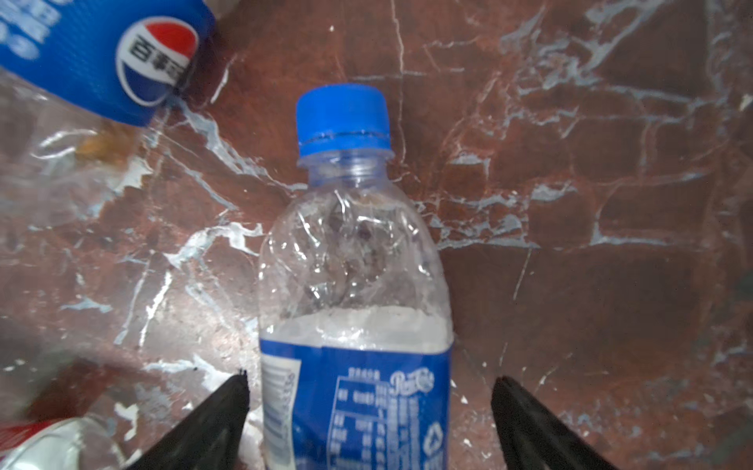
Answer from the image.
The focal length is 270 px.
[request] how far away is the bottle seen at [370, 402] from the camera in this shot
A rough figure will do.
[reply] Looks like 7 centimeters.
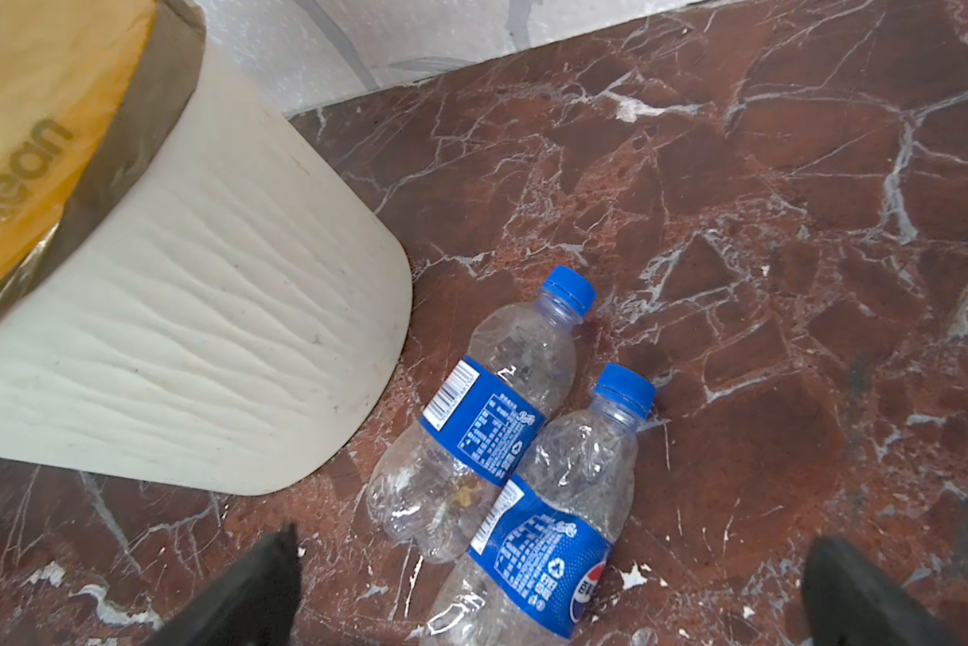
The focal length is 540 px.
[request] how far away is the bottle seen at [439, 475] from the camera in this shot
A rough figure will do.
[reply] Looks like 26 centimeters.
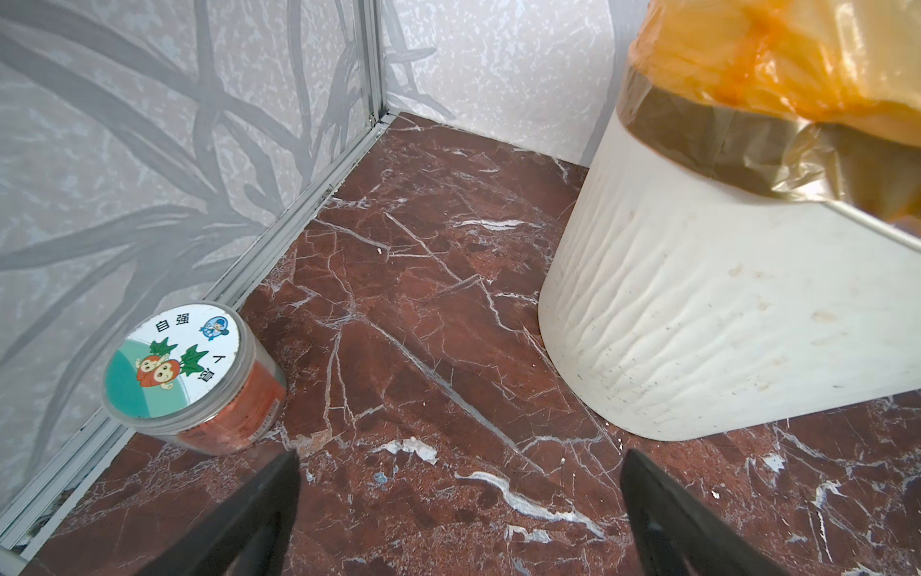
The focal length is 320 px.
[request] how far away is the jar seen at [193, 385] from the camera in this shot
A rough figure will do.
[reply] Looks like 20 centimeters.
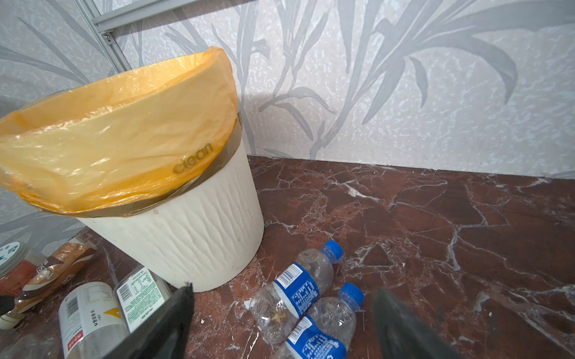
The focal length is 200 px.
[request] how far away is the white pot seen at [196, 238] from the camera in this shot
A rough figure will do.
[reply] Looks like 27 centimeters.
